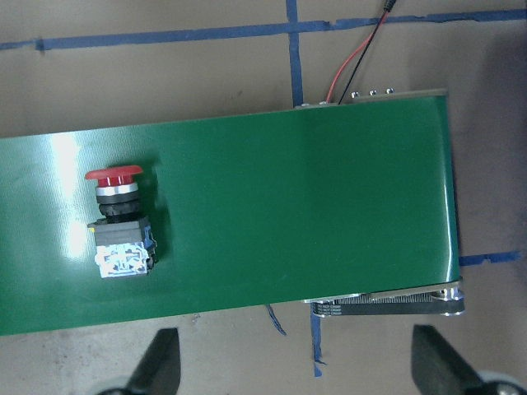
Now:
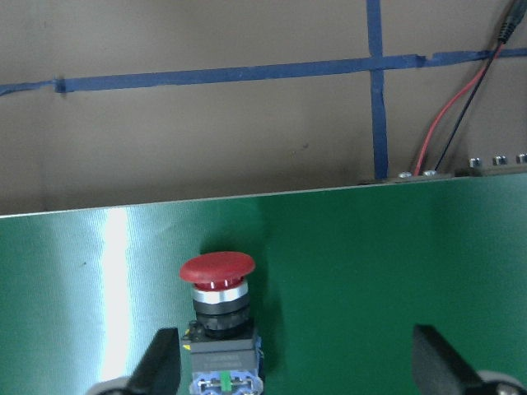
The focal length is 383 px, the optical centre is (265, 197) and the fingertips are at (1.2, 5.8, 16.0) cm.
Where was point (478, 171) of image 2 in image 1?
[355, 101]
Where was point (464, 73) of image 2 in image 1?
[359, 35]
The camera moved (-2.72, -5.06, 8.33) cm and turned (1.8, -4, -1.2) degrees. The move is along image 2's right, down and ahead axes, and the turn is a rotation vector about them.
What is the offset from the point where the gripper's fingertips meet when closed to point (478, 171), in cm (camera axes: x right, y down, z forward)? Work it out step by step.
Match in image 1: (355, 101)
Lens distortion: small
Without the rotation = (355, 101) rotated by (-1.8, 4, 1.2) degrees = (385, 114)
Disparity in x = 385 - 478 = -93 px
Pixels from centre = 385 - 265 = 120 px
Depth = (focal length * move right - pixels from centre * move ahead) / disparity = (383 * (-2.72) - 120 * 8.33) / (-93) = (-1041.76 - 999.6) / (-93) = -2041.36 / (-93) = 22.0 cm
Right of the camera = (x - centre x) * depth / focal length = (478 - 265) * 22.0 / 383 = 12.2 cm
Down from the camera = (y - centre y) * depth / focal length = (171 - 197) * 22.0 / 383 = -1.5 cm
From the fingertips = (right, down, depth) - fingertips = (12.2, -1.5, 22.0) - (1.2, 5.8, 16.0) = (11.0, -7.3, 6.0) cm
Between the fingers? no
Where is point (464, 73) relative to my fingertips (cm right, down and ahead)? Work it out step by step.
Match in image 1: (359, 35)
Lens distortion: small
Without the rotation = (359, 35) rotated by (-1.8, 4, 1.2) degrees = (390, 48)
Disparity in x = 390 - 464 = -74 px
Pixels from centre = 390 - 265 = 125 px
Depth = (focal length * move right - pixels from centre * move ahead) / disparity = (383 * (-2.72) - 125 * 8.33) / (-74) = (-1041.76 - 1041.25) / (-74) = -2083.01 / (-74) = 28.1 cm
Right of the camera = (x - centre x) * depth / focal length = (464 - 265) * 28.1 / 383 = 14.6 cm
Down from the camera = (y - centre y) * depth / focal length = (73 - 197) * 28.1 / 383 = -9.1 cm
From the fingertips = (right, down, depth) - fingertips = (14.6, -9.1, 28.1) - (1.2, 5.8, 16.0) = (13.4, -14.9, 12.1) cm
Between the fingers? no
